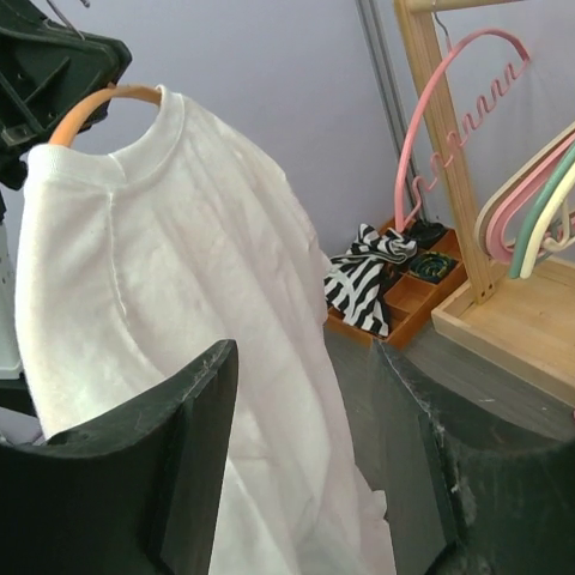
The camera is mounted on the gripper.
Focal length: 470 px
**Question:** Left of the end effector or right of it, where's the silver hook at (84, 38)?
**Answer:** Left.

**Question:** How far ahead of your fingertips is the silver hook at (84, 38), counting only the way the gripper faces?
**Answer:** 221 mm.

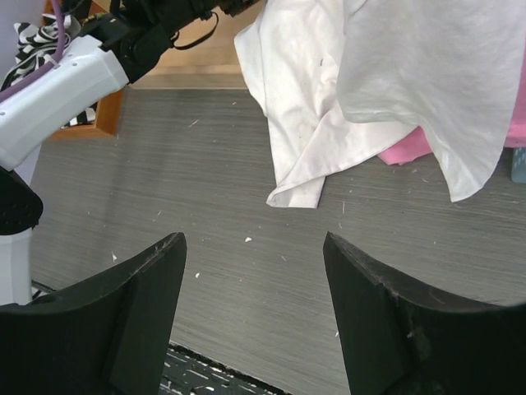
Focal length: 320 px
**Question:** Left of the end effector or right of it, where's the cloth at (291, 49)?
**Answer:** Right.

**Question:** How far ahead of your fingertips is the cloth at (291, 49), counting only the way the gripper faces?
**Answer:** 321 mm.

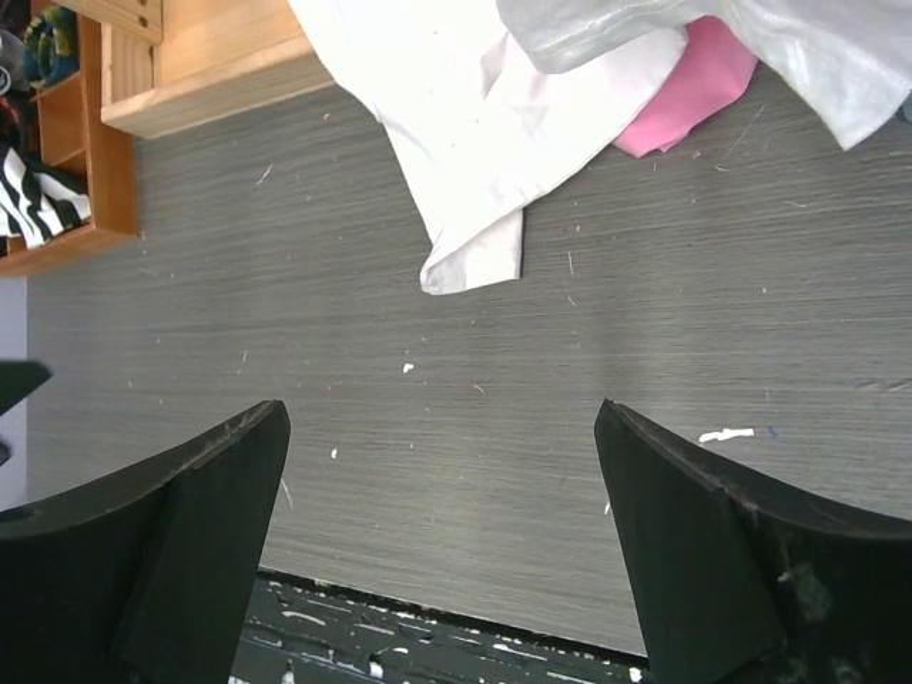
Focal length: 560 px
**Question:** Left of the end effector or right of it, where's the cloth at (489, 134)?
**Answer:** Right.

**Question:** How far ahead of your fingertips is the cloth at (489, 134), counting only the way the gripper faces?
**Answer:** 274 mm.

